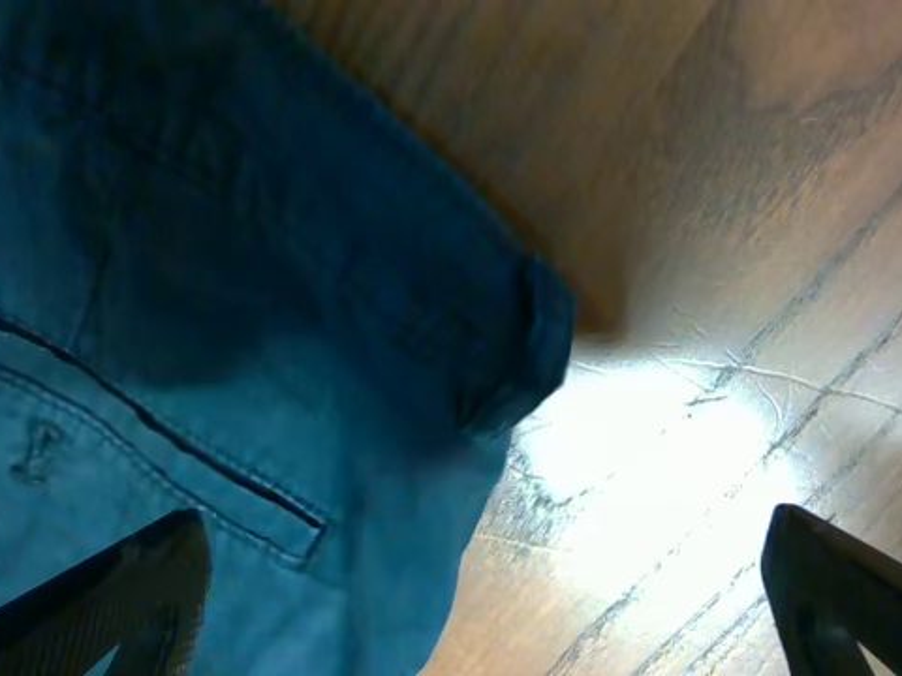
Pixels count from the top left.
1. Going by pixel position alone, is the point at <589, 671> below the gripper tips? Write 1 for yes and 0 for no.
1.
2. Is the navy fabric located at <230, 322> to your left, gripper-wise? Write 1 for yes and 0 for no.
1
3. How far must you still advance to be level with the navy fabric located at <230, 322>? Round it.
That'd be 6 cm.
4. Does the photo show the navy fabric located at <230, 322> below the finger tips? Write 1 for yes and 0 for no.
0.
